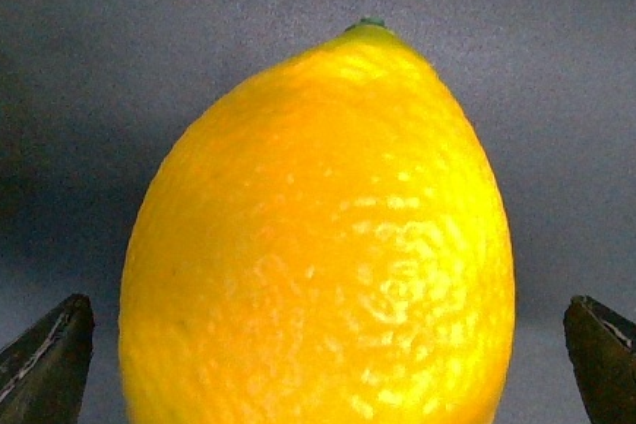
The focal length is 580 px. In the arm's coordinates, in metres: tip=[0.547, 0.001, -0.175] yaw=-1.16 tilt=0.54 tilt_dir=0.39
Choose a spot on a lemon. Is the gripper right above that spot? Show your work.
Lemon: at (322, 284)
Where the gripper would land: (322, 317)
Gap right in the picture ≈ -0.003 m
Gap up in the picture ≈ 0.011 m
Picture right, in the arm's axes = (cos(yaw), sin(yaw)) = (cos(-1.16), sin(-1.16)) = (0.399, -0.917)
Picture up, in the arm's axes = (-sin(yaw), cos(yaw)) = (0.917, 0.399)
Move = gap right × picture right + gap up × picture up = -0.003 × (0.399, -0.917) + 0.011 × (0.917, 0.399) = (0.009, 0.007) m
Goal = tip + move = (0.547, 0.001) + (0.009, 0.007) = (0.556, 0.008) m
Length of the move = √(0.009² + 0.007²) = 0.011 m
Lined up (within 0.02 m)? 0.011 < 0.02, so yes
